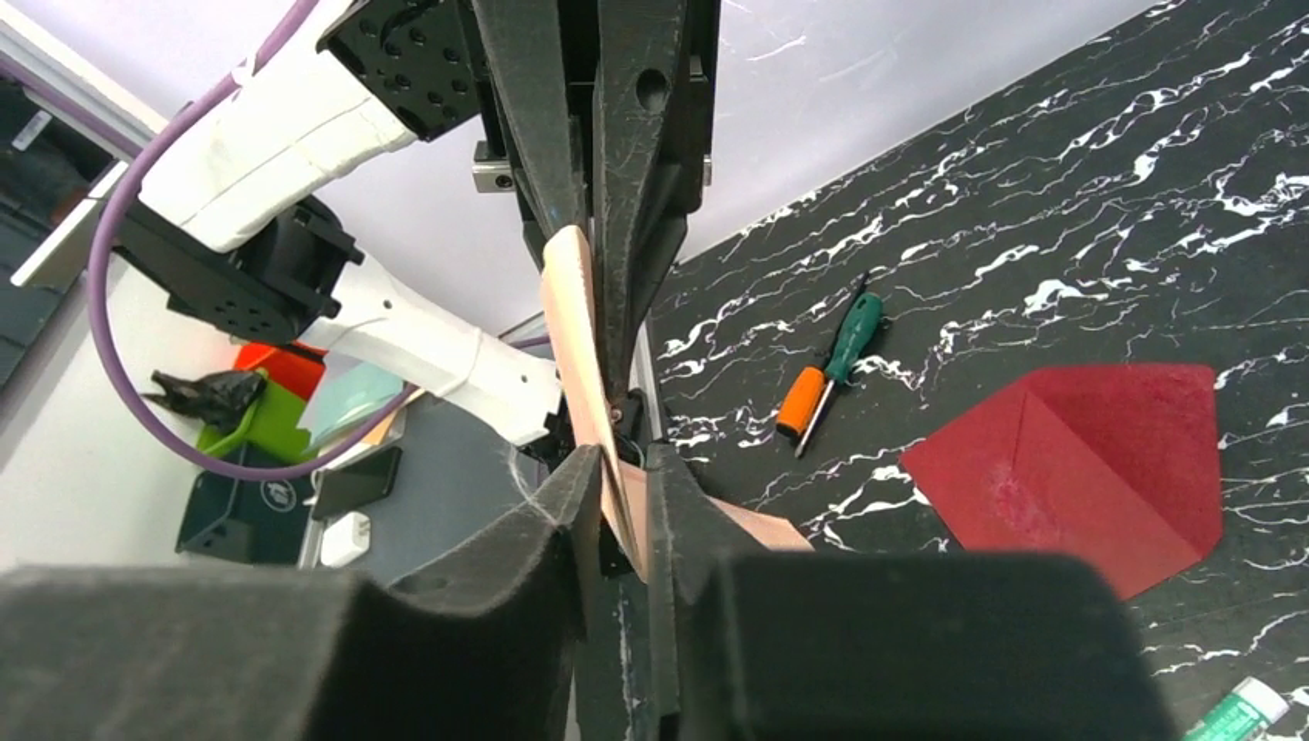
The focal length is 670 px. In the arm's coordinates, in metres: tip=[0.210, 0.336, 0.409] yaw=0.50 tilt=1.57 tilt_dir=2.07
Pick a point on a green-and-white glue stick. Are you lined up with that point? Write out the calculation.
Green-and-white glue stick: at (1252, 709)
Spot straight below the gripper: below the image
Gap right in the image ≈ 0.142 m
Gap up in the image ≈ 0.002 m
Image right, in the arm's axes = (cos(yaw), sin(yaw)) = (cos(0.50), sin(0.50)) = (0.878, 0.479)
Image up, in the arm's axes = (-sin(yaw), cos(yaw)) = (-0.479, 0.878)
Move = gap right × image right + gap up × image up = 0.142 × (0.878, 0.479) + 0.002 × (-0.479, 0.878) = (0.124, 0.070) m
New position = tip + move = (0.210, 0.336) + (0.124, 0.070) = (0.334, 0.406) m
Length of the move = √(0.124² + 0.070²) = 0.142 m
Lined up (within 0.02 m)? 0.142 ≥ 0.02, so no
